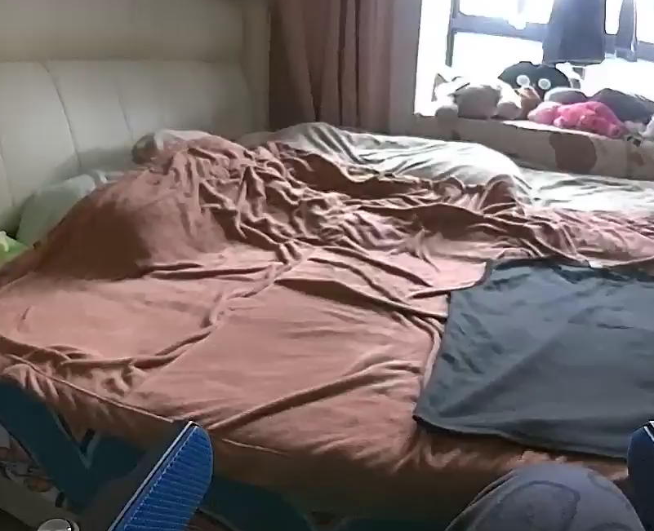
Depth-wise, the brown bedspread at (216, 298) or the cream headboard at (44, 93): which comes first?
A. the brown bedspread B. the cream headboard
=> A
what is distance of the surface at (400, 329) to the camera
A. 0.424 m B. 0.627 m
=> B
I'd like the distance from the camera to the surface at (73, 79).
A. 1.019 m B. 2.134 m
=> A
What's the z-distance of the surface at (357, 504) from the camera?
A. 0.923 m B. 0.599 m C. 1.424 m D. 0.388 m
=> D
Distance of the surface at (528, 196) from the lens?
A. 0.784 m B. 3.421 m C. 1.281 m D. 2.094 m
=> C
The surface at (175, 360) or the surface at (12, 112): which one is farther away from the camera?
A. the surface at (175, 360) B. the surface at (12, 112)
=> B
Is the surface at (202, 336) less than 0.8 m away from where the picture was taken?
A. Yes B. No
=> A
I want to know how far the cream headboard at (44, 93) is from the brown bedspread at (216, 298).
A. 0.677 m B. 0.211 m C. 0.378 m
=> A
